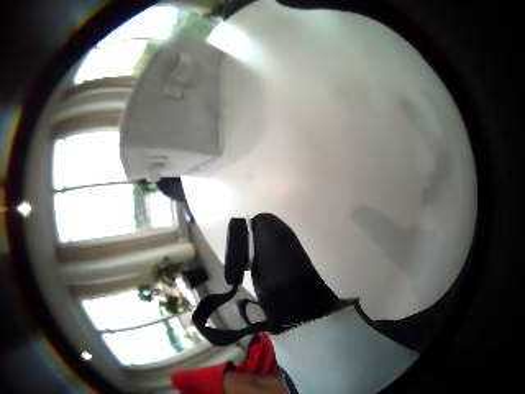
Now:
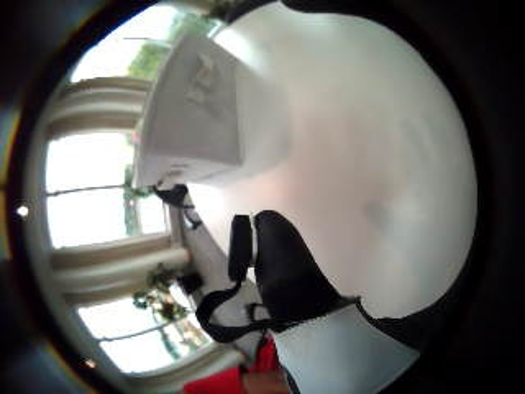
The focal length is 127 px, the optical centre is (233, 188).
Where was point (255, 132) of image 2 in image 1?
[233, 121]
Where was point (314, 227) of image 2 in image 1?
[289, 221]
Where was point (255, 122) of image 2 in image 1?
[234, 111]
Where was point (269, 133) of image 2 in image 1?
[246, 121]
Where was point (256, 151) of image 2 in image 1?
[234, 140]
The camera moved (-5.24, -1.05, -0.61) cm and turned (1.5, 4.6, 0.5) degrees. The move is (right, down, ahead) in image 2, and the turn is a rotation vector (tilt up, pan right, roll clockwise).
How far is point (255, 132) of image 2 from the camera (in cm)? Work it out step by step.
Same point in image 1: (233, 121)
Lens distortion: too large to triangulate
Estimated depth ~ 20.1 cm
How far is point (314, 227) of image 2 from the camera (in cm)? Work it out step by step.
Same point in image 1: (289, 221)
Lens distortion: too large to triangulate
Estimated depth ~ 14.3 cm
